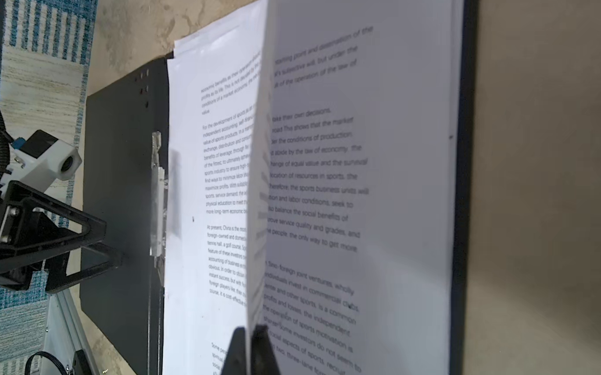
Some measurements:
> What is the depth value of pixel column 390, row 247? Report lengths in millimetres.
144 mm.
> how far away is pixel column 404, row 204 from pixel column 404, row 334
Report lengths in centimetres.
Best guess: 5 cm.
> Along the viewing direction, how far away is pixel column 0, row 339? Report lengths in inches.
I'd estimate 20 in.
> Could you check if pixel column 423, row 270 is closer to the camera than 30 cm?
yes
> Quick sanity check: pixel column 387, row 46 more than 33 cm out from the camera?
no
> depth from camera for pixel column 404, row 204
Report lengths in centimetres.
Depth: 14 cm.
